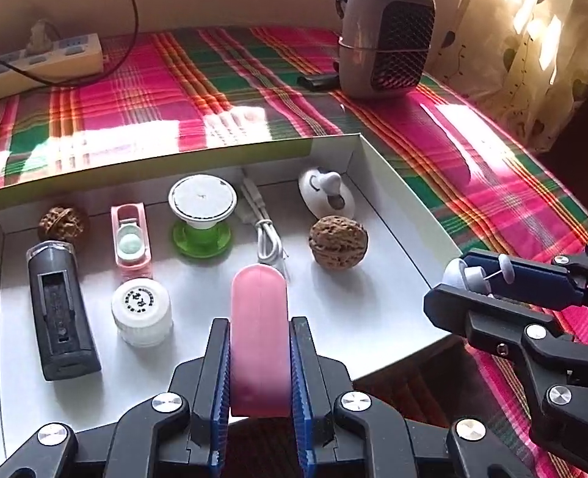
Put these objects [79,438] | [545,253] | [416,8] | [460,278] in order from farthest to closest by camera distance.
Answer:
[416,8] → [545,253] → [460,278] → [79,438]

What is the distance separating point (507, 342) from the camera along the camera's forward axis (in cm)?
10.9

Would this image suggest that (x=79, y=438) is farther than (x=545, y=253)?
No

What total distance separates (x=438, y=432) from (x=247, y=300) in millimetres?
67

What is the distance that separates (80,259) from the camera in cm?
17.9

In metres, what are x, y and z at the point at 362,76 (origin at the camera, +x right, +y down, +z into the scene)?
(0.069, -0.157, 0.339)

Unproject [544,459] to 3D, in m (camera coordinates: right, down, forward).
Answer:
(0.146, 0.124, 0.151)

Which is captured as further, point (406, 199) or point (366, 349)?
point (406, 199)

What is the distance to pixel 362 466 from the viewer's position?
6.7 centimetres

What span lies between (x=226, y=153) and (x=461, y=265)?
0.469 ft

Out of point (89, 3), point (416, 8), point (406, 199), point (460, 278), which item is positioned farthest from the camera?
point (89, 3)

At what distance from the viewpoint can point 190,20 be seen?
0.45 meters

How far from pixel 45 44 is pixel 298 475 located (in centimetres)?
44.6

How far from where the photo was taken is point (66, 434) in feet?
0.20

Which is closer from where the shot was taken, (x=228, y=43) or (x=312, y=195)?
(x=312, y=195)

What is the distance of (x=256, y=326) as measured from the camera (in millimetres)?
108

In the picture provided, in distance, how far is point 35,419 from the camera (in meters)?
0.12

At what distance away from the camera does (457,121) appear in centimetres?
39.9

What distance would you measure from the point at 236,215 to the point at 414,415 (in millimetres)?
150

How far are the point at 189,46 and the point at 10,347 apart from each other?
39.6 centimetres

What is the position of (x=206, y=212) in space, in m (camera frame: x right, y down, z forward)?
(-0.042, -0.013, 0.178)

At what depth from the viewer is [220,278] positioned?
19.3cm

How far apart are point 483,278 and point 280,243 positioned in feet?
0.35
